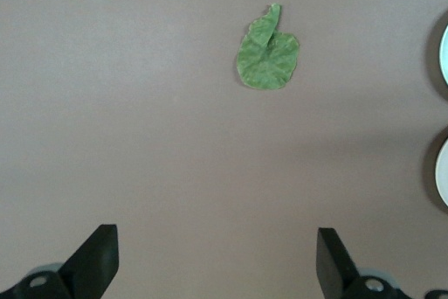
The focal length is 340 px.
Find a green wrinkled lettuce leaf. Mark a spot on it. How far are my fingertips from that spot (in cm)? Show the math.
Where the fingertips would meet: at (218, 244), depth ≈ 16.4 cm
Green wrinkled lettuce leaf: at (266, 59), depth ≈ 59.1 cm
Ahead = object depth - fingertip depth = 59.1 - 16.4 = 42.7 cm
Right of the fingertips ≈ 5.8 cm
Down from the fingertips ≈ -16.1 cm
Distance = √(ahead² + right² + down²) = √(42.7² + 5.8² + (-16.1)²) = 46.0 cm
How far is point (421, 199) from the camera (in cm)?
63.8
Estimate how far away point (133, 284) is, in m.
0.67
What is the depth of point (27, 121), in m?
0.62
